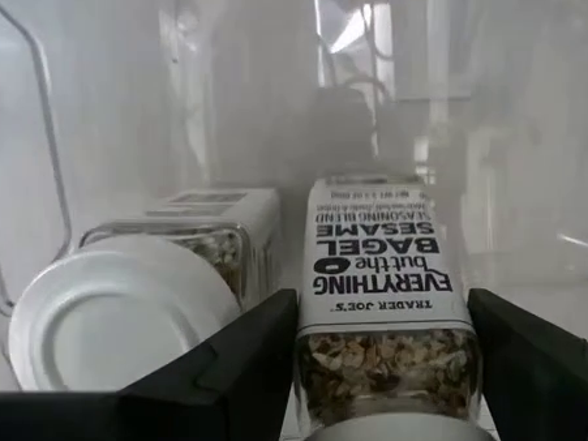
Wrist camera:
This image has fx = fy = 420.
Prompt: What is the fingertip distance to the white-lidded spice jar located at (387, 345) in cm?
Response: 2.7 cm.

